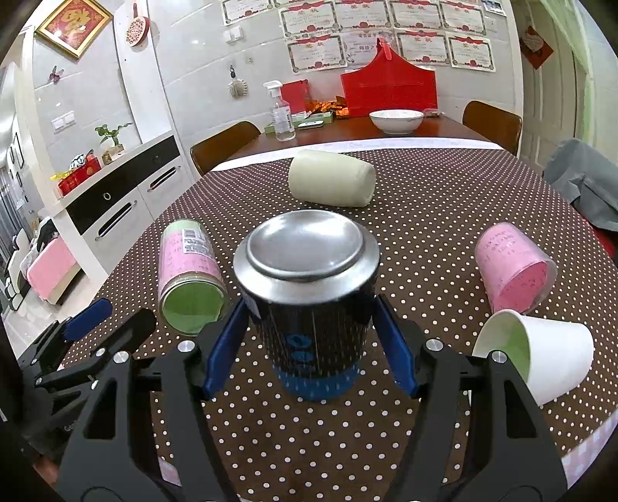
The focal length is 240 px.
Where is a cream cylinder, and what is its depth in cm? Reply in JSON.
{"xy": [325, 178], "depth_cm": 29.6}
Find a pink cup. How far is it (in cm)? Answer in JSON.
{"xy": [507, 248], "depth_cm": 14.0}
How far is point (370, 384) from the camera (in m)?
0.14
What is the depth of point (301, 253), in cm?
8.8
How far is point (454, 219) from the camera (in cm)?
26.2
